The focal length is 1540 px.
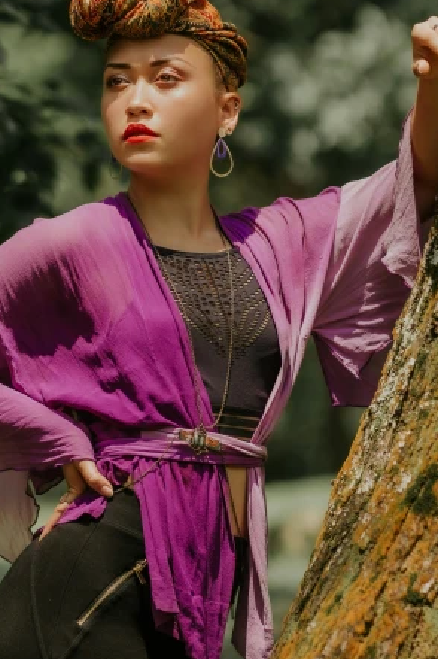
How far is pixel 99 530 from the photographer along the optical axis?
2.57 metres

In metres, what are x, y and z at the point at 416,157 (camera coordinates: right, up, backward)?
(0.32, 0.28, -2.51)

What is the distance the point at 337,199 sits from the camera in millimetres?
2838

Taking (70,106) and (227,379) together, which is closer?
(227,379)

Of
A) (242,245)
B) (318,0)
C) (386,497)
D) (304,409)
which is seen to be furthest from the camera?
(304,409)

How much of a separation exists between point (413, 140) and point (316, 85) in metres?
12.9

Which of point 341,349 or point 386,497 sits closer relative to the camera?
point 386,497

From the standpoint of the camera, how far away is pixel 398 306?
2803 millimetres

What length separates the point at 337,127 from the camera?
14877 millimetres

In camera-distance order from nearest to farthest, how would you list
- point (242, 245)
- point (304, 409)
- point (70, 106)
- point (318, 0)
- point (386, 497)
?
point (386, 497), point (242, 245), point (70, 106), point (318, 0), point (304, 409)

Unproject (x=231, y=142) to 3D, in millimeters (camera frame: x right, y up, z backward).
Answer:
(137, 2015, -16562)

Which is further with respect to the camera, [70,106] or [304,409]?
[304,409]

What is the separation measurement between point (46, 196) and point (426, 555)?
253 cm

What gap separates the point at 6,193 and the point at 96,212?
180cm

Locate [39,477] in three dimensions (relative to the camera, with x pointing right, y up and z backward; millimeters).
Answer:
(-327, -270, -2811)

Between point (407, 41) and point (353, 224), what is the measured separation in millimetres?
11724

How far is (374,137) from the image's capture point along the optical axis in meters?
15.2

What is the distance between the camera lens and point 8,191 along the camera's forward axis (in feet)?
14.5

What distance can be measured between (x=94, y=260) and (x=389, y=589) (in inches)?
29.4

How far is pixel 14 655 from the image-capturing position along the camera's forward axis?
2515 millimetres

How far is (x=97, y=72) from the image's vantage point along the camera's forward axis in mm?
14983

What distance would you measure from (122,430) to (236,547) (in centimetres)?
28

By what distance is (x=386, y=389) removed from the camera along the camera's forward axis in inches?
95.8
